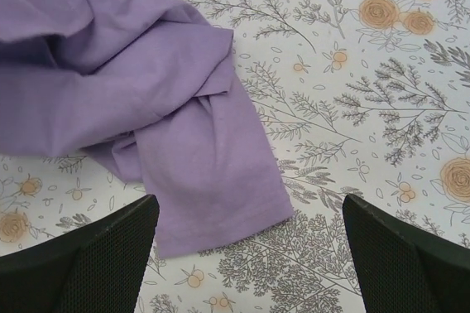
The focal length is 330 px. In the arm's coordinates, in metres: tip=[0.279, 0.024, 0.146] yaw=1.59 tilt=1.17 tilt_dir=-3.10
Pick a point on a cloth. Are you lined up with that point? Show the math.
Cloth: at (106, 67)
Where the gripper would land, going straight down: (259, 227)
Gap right in the image ~ -0.128 m
Gap up in the image ~ 0.128 m
Image right, in the arm's axes = (cos(yaw), sin(yaw)) = (cos(1.59), sin(1.59)) = (-0.019, 1.000)
Image up, in the arm's axes = (-sin(yaw), cos(yaw)) = (-1.000, -0.019)
Move = gap right * image right + gap up * image up = -0.128 * (-0.019, 1.000) + 0.128 * (-1.000, -0.019) = (-0.126, -0.130) m
Goal = tip + move = (0.279, 0.024) + (-0.126, -0.130) = (0.153, -0.106) m
Distance to move = sqrt((-0.126)**2 + (-0.130)**2) = 0.181 m
Lined up (within 0.02 m)? 0.181 >= 0.02, so no
